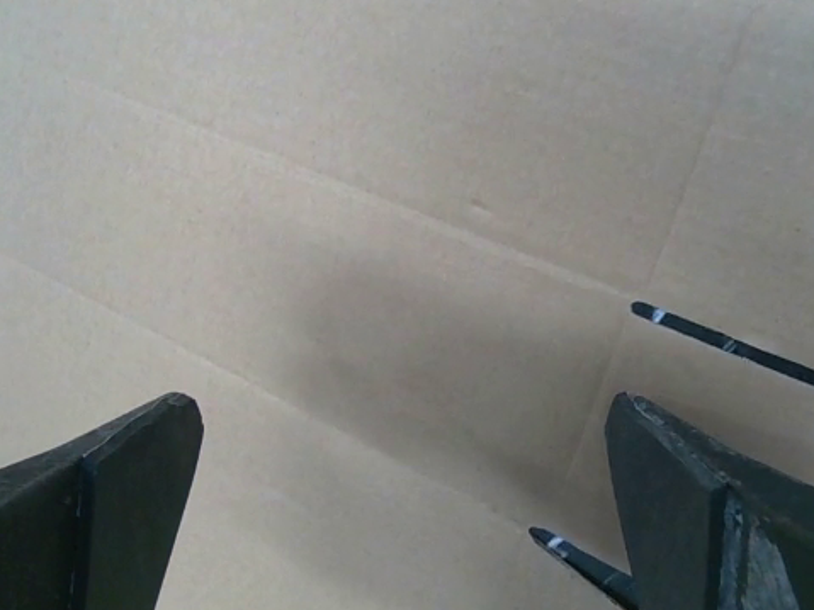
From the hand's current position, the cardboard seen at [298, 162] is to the left.
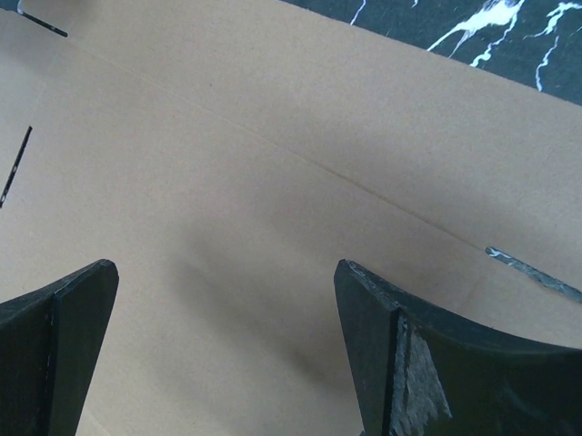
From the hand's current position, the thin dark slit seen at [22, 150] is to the left.
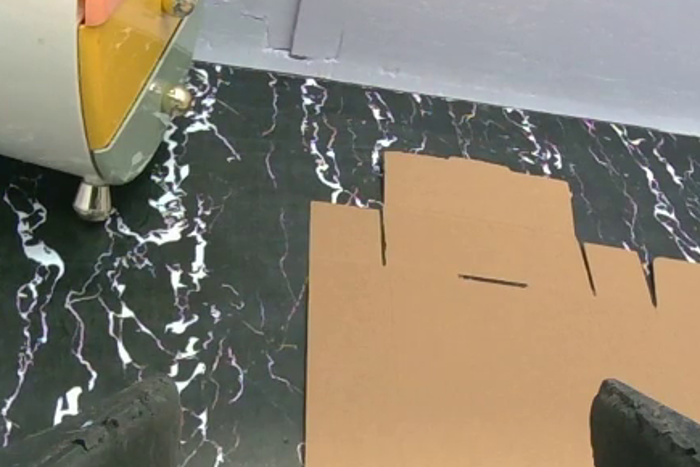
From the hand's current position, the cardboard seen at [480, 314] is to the right.
